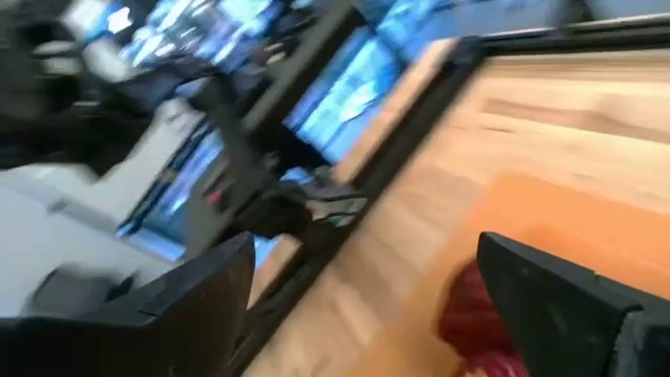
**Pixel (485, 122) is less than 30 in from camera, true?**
yes

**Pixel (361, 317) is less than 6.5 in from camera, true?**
no

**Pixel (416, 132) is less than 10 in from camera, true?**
no

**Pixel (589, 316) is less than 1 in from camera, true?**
no

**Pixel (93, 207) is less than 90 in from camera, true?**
no

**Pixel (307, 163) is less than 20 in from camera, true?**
no

